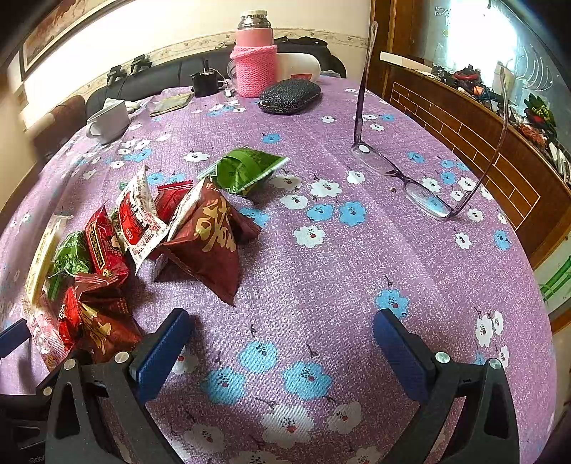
Could you work out the distance between the desk located at (321, 257) and the dark red pack located at (211, 246) (centimetres)? Round it. Answer: 7 centimeters
What's the distance from my viewpoint to the desk located at (321, 257) (centimetres)? Round it. Answer: 14 centimeters
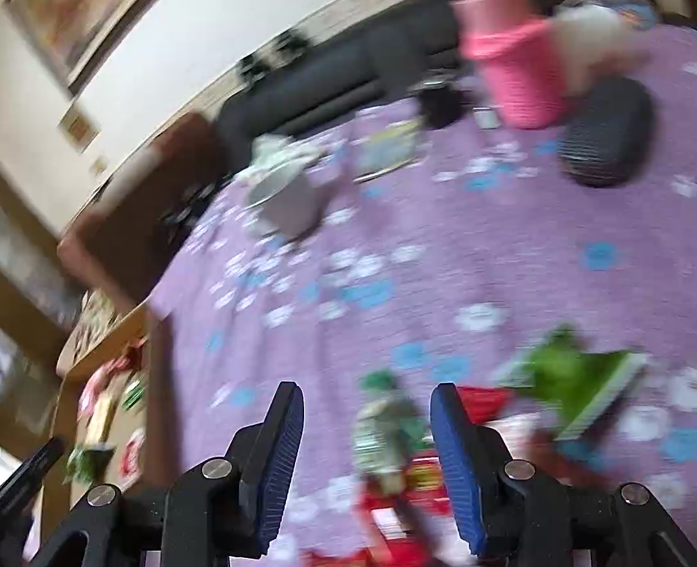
Could you work out the distance between the blurred green-and-white packet located at (386, 425) and the purple flowered cloth located at (500, 244) (centimetres)? Round it. Answer: 15 centimeters
What's the distance from my viewpoint to point (476, 372) (centimetres)? Round it. Answer: 22 centimeters
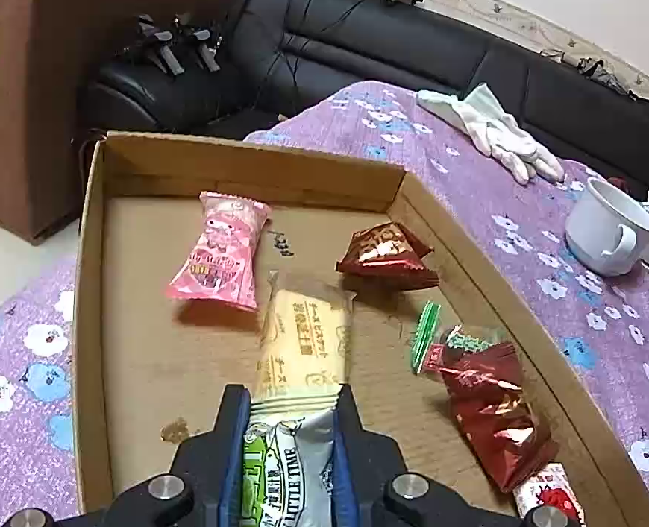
Could you work out the distance between point (338, 147) and the green-white packet located at (288, 509) (centimetres)? Round it. Answer: 35 centimeters
What's the distance from my viewpoint to point (265, 387) (centimetres)? Round it. Answer: 17 centimeters
